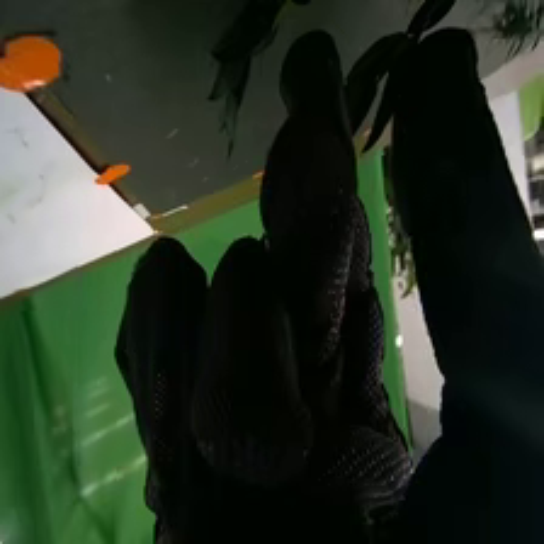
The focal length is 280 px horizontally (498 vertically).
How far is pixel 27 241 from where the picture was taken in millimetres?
201

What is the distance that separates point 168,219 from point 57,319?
1134 mm

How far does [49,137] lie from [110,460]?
1317 mm

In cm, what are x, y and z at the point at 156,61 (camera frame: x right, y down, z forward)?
(-4.6, -4.5, 10.6)

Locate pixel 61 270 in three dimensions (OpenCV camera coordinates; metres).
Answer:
(-0.234, 0.001, 0.299)

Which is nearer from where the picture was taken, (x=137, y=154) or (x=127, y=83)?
(x=127, y=83)

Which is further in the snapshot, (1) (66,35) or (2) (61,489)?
(2) (61,489)

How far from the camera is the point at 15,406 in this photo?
106.1 cm

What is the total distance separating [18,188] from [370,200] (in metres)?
1.444

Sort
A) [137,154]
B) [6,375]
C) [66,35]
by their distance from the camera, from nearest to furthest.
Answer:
[66,35]
[137,154]
[6,375]

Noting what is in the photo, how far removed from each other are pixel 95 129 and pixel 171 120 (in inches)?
1.33

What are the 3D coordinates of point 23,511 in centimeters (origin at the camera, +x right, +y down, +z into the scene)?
(-97.3, 52.5, 105.7)

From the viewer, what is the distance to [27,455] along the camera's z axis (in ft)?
3.520

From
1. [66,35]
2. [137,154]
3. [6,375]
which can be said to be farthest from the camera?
[6,375]

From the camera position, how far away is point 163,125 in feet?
0.469

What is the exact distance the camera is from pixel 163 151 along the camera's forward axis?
168mm

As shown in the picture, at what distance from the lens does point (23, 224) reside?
175 millimetres

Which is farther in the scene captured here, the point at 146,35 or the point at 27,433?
the point at 27,433

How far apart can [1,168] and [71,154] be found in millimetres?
27

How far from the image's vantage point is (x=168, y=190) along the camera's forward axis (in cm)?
22.5

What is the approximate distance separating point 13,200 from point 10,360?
1.289 meters

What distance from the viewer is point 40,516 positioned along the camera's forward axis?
1080 mm

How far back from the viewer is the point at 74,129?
119 millimetres
